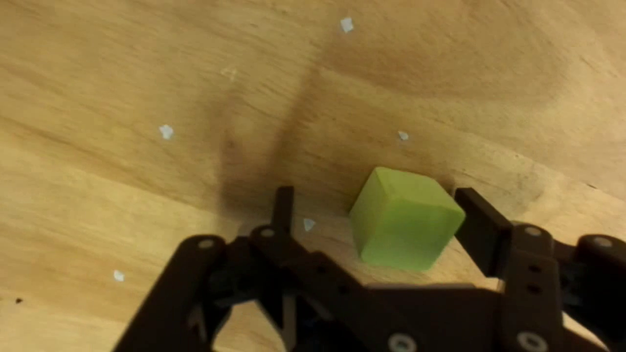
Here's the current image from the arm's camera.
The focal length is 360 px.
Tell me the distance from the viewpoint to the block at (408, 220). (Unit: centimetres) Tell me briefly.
The block at (408, 220) is at a depth of 13.4 cm.
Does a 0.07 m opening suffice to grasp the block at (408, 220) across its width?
yes
